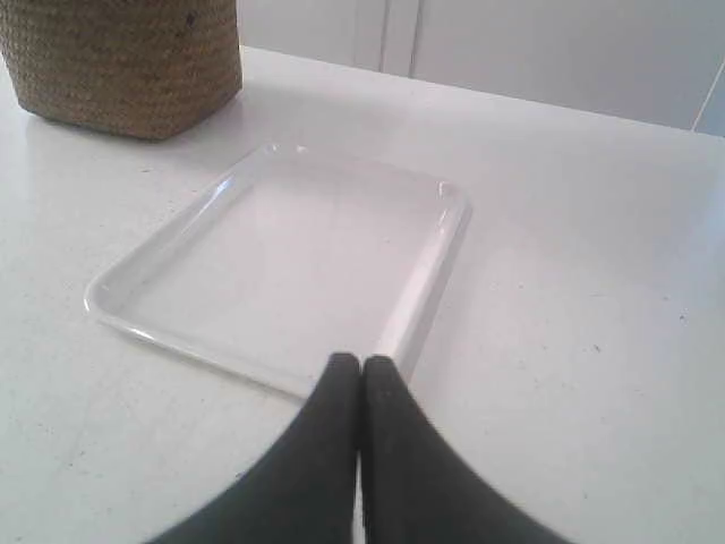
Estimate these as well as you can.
camera-to-spot at (133, 482) distance ... 27.2 centimeters
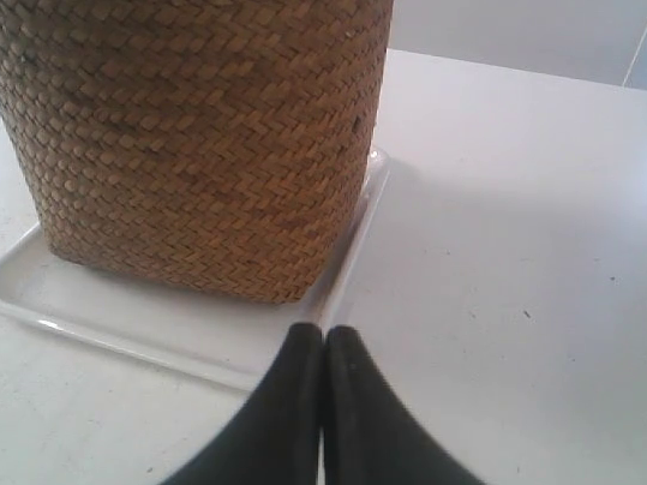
camera-to-spot at (310, 69) distance ... 25.8 centimeters
